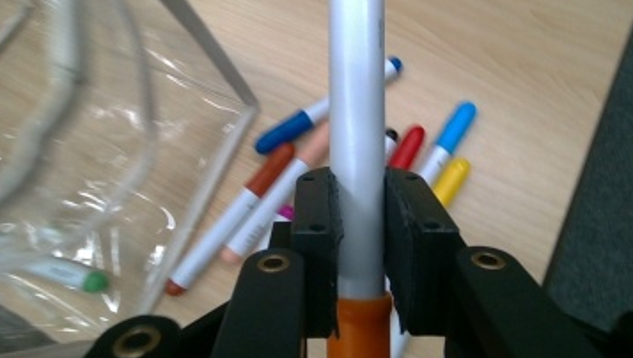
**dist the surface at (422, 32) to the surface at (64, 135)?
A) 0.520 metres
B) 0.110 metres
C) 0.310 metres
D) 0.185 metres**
C

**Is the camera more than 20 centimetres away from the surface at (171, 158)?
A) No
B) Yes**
B

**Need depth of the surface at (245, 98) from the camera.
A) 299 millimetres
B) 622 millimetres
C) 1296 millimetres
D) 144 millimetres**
A

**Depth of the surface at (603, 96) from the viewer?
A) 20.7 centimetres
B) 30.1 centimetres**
B

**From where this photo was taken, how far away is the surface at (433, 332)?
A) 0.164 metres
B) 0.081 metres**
B

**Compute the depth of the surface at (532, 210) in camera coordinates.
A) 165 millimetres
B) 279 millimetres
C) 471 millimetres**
B

